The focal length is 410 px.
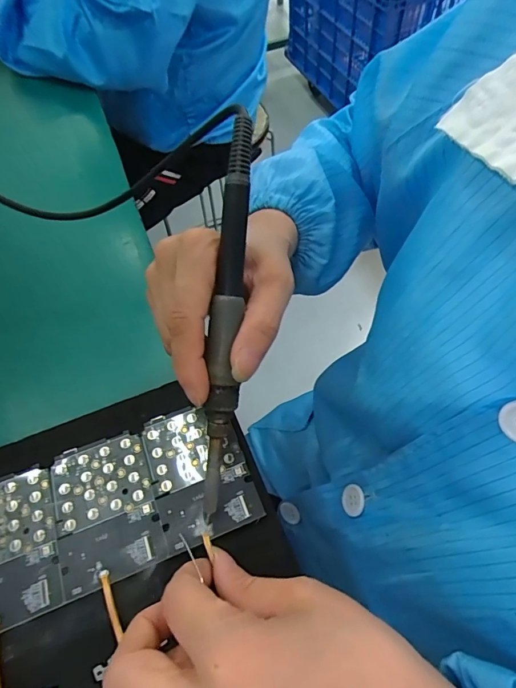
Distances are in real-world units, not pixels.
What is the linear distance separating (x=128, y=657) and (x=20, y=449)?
149 millimetres

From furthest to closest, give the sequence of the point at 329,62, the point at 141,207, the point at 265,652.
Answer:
the point at 329,62
the point at 141,207
the point at 265,652

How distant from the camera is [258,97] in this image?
77.1cm

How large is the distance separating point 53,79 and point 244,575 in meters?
0.61

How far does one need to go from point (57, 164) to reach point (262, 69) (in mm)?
425

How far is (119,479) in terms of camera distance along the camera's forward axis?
241 mm

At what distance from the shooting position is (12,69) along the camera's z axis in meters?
0.53

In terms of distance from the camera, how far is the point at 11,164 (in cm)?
50.9

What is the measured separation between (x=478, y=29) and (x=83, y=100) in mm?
464

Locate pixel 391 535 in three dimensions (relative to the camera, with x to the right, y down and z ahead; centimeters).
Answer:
(7.6, 10.9, 23.2)

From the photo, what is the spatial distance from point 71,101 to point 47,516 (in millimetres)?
490

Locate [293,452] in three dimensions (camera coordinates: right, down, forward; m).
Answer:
(0.033, 0.102, 0.385)

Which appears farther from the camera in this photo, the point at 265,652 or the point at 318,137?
the point at 318,137

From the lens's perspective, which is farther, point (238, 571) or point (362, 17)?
point (362, 17)

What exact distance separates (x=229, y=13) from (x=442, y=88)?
550mm

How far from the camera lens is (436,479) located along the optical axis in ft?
0.68

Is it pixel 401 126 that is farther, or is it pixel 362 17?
pixel 362 17

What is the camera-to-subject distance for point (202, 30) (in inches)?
23.73

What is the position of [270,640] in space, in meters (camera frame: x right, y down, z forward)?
(0.004, 0.107, 0.148)

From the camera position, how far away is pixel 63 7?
0.48 metres

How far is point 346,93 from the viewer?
133.1 centimetres

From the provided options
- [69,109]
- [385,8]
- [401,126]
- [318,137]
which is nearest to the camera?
[401,126]

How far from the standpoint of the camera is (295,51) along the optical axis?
1.56 m
